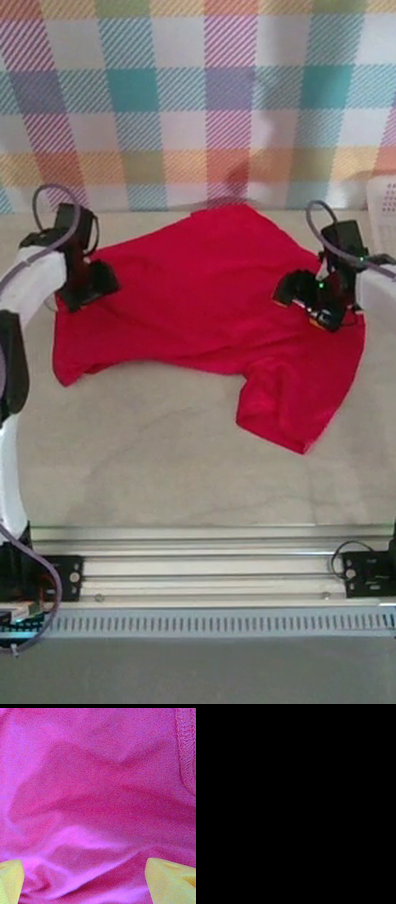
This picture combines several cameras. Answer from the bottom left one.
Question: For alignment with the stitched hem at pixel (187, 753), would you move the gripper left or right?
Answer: right

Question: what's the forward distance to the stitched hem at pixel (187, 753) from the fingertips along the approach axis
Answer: approximately 4.9 centimetres

